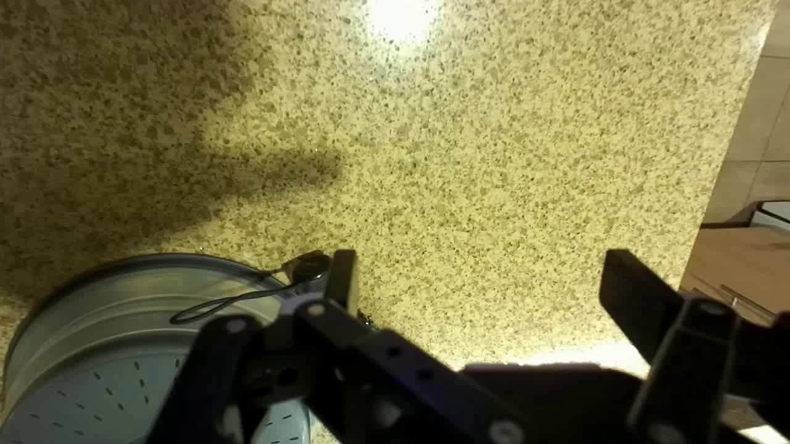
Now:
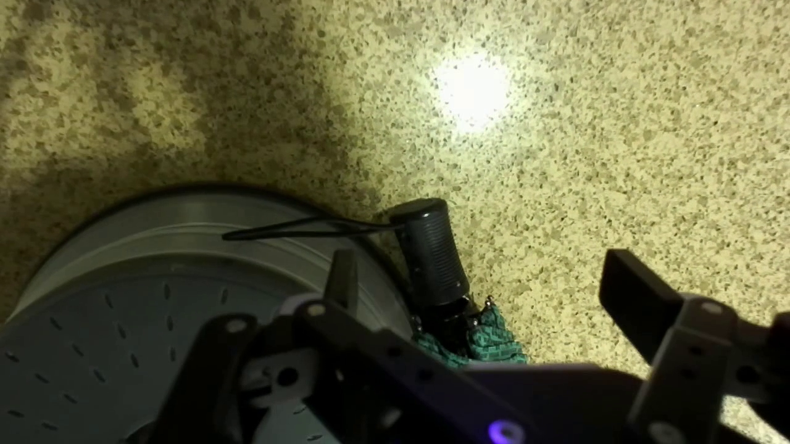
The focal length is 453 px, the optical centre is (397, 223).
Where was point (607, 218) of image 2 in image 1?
[456, 249]
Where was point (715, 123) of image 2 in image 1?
[532, 179]
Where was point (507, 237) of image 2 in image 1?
[383, 268]
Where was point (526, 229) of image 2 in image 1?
[397, 262]
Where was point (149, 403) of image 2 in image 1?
[135, 428]
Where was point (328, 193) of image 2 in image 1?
[245, 253]
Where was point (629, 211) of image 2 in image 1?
[471, 243]
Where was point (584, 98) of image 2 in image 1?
[436, 170]
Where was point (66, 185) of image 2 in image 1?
[32, 268]
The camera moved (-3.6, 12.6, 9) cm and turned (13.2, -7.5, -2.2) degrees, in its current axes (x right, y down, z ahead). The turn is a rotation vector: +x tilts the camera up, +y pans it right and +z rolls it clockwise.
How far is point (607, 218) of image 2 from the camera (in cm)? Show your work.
Same point in image 1: (456, 249)
Lens distortion: small
Corrected for the turn = (456, 249) rotated by (-13.2, 7.5, 2.2) degrees = (519, 363)
Parallax in y = 363 − 218 = 145 px
Pixels from centre = 363 − 223 = 140 px
Depth = (focal length × move down − pixels from centre × move ahead) / parallax = (453 × 12.6 − 140 × 9) / 145 = (5707.8 − 1260) / 145 = 4447.8 / 145 = 30.7 cm
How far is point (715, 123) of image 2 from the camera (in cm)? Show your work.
Same point in image 1: (532, 179)
Lens distortion: small
Corrected for the turn = (532, 179) rotated by (-13.2, 7.5, 2.2) degrees = (600, 291)
Parallax in y = 291 − 123 = 168 px
Pixels from centre = 291 − 223 = 68 px
Depth = (focal length × move down − pixels from centre × move ahead) / parallax = (453 × 12.6 − 68 × 9) / 168 = (5707.8 − 612) / 168 = 5095.8 / 168 = 30.3 cm
